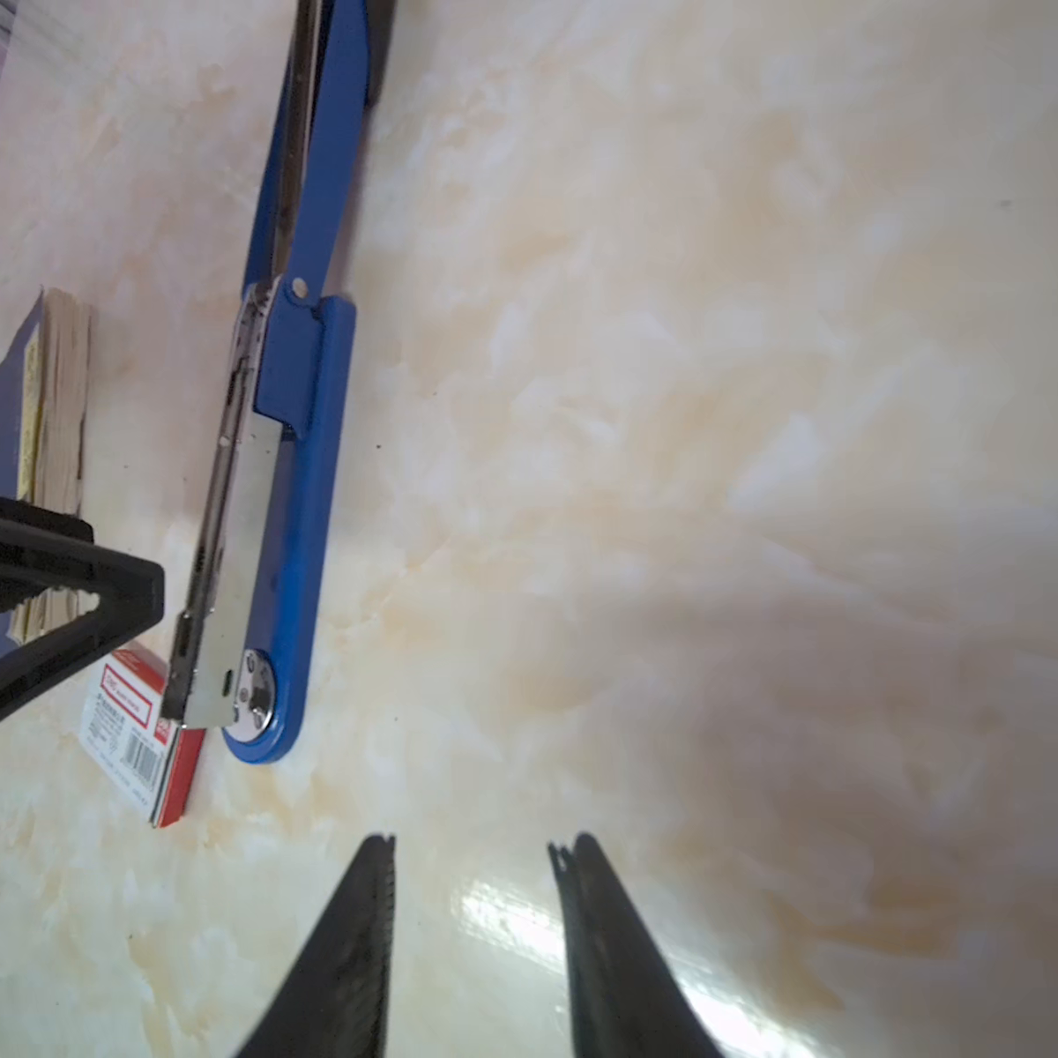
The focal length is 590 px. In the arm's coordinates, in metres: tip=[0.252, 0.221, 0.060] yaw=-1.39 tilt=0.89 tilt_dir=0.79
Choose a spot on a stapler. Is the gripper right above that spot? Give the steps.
Stapler: at (246, 622)
Going straight down, the gripper lands at: (600, 806)
Gap right in the picture ≈ -0.115 m
Gap up in the picture ≈ 0.044 m
Picture right, in the arm's axes = (cos(yaw), sin(yaw)) = (cos(-1.39), sin(-1.39)) = (0.180, -0.984)
Picture up, in the arm's axes = (-sin(yaw), cos(yaw)) = (0.984, 0.180)
Move = gap right × picture right + gap up × picture up = -0.115 × (0.180, -0.984) + 0.044 × (0.984, 0.180) = (0.023, 0.121) m
Target = tip + move = (0.252, 0.221) + (0.023, 0.121) = (0.275, 0.342) m
Length of the move = √(0.023² + 0.121²) = 0.123 m
Lined up (within 0.02 m)? 0.123 ≥ 0.02, so no
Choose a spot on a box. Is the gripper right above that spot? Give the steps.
Box: at (146, 751)
Going straight down, the gripper lands at: (600, 806)
Gap right in the picture ≈ -0.175 m
Gap up in the picture ≈ 0.003 m
Picture right, in the arm's axes = (cos(yaw), sin(yaw)) = (cos(-1.39), sin(-1.39)) = (0.180, -0.984)
Picture up, in the arm's axes = (-sin(yaw), cos(yaw)) = (0.984, 0.180)
Move = gap right × picture right + gap up × picture up = -0.175 × (0.180, -0.984) + 0.003 × (0.984, 0.180) = (-0.029, 0.173) m
Target = tip + move = (0.252, 0.221) + (-0.029, 0.173) = (0.223, 0.394) m
Length of the move = √((-0.029)² + 0.173²) = 0.175 m
Lined up (within 0.02 m)? 0.175 ≥ 0.02, so no
